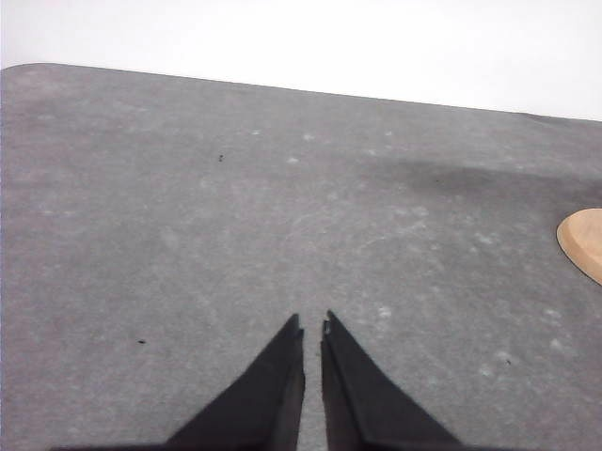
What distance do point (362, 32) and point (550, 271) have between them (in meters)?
0.460

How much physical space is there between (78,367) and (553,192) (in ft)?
1.580

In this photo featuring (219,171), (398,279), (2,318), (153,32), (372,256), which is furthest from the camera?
(153,32)

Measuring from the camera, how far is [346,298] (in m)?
0.297

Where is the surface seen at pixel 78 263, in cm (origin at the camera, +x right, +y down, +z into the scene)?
(-16.1, 2.7, 29.5)

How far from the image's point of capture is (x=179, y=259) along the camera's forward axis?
31.0 cm

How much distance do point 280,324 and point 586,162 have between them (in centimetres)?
51.1

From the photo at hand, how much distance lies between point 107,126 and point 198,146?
0.111 m

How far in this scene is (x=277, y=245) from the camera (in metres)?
0.339

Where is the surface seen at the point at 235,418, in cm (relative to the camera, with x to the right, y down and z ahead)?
(-1.4, 3.4, 7.5)

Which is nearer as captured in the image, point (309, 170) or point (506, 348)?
point (506, 348)

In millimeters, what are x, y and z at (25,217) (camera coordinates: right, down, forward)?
(-221, -6, 330)

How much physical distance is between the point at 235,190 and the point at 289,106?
26.2 cm

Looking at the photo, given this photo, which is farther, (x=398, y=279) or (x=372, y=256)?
(x=372, y=256)

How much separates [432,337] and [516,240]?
0.166 m

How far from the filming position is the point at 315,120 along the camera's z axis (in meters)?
0.585

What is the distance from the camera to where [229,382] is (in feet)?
0.758

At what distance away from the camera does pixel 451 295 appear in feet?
1.028

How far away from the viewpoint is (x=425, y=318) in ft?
0.950

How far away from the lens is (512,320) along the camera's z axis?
29.9cm

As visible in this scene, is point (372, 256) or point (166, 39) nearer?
point (372, 256)

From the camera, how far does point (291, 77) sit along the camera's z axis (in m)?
0.684

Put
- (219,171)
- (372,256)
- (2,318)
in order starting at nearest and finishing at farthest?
(2,318), (372,256), (219,171)
